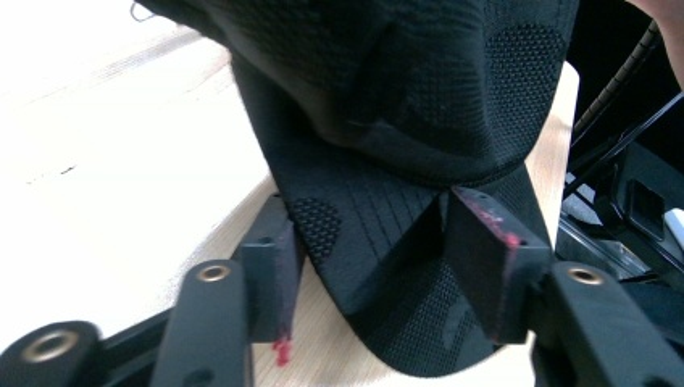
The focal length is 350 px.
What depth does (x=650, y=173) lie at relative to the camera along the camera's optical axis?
0.788 m

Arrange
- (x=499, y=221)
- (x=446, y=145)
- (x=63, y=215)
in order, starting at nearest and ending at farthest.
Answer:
1. (x=499, y=221)
2. (x=446, y=145)
3. (x=63, y=215)

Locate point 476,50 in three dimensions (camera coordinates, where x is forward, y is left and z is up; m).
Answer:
(0.079, -0.031, 0.033)

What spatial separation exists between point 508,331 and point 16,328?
0.531 feet

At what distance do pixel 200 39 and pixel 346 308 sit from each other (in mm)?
206

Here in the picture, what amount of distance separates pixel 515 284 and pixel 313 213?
0.166 ft

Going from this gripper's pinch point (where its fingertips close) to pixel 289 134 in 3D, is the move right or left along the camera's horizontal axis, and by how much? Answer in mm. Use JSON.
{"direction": "left", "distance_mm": 23}

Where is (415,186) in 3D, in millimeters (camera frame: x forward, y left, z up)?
(104, -22, 2)

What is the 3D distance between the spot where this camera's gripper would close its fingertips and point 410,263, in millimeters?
19

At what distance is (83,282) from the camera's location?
0.139 m

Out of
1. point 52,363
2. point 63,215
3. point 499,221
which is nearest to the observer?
point 52,363

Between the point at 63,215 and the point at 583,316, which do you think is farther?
the point at 63,215

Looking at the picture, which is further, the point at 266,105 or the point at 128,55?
the point at 128,55

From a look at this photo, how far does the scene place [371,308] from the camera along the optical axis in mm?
122

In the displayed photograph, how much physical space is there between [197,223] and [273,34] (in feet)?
0.405

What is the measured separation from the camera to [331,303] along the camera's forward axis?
6.76 inches

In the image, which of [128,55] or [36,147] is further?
[128,55]

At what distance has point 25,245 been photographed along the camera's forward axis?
0.139 m

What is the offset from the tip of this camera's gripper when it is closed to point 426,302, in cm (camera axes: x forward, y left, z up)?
(1.3, -2.1, -3.2)

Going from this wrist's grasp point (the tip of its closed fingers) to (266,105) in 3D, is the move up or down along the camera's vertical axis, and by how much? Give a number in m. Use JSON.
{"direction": "up", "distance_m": 0.029}

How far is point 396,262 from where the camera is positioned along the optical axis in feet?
0.363

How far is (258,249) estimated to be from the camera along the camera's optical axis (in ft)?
0.245

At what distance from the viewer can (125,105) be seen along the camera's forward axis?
7.35 inches

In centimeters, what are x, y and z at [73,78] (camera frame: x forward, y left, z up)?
(18.4, 14.3, 6.1)

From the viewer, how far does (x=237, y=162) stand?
0.194 meters

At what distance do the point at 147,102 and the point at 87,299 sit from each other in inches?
4.26

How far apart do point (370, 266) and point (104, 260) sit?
0.113m
